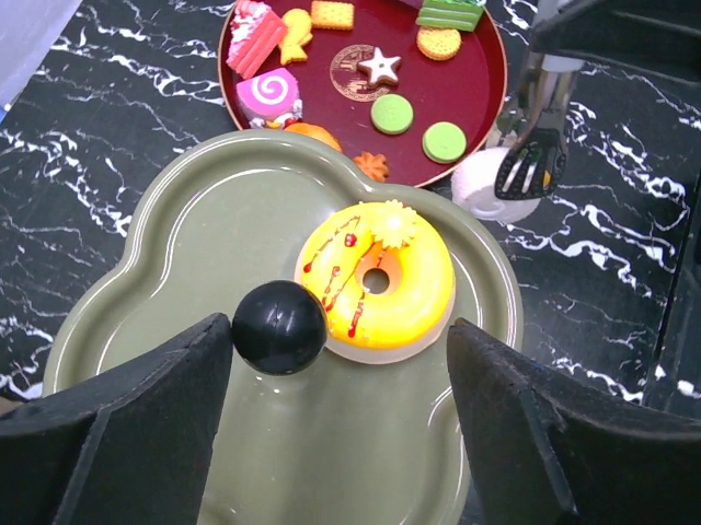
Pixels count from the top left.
Q: Suppose the black knob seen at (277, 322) is centered in the frame; which way should the camera turn to center the yellow doughnut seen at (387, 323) instead, right or left?
A: Right.
Q: If I'm looking into the lens and want the yellow doughnut moved next to the black knob, do I move it to my right or left?
A: Right.
